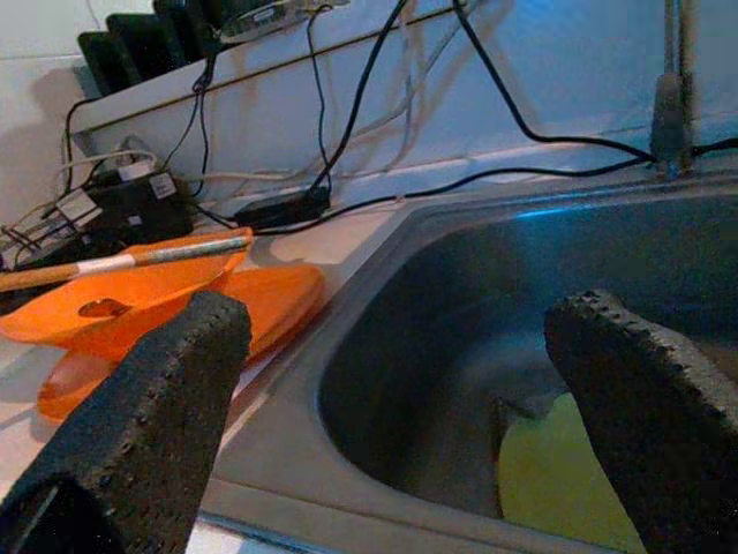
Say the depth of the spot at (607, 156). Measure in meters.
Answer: Approximately 0.470 meters.
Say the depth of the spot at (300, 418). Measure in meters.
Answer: Approximately 0.256 meters.
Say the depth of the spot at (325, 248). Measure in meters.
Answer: Approximately 0.506 meters.
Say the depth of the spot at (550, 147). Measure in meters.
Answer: Approximately 0.493 meters.
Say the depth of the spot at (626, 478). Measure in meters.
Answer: Approximately 0.079 meters.
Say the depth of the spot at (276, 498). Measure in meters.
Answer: Approximately 0.205 meters.
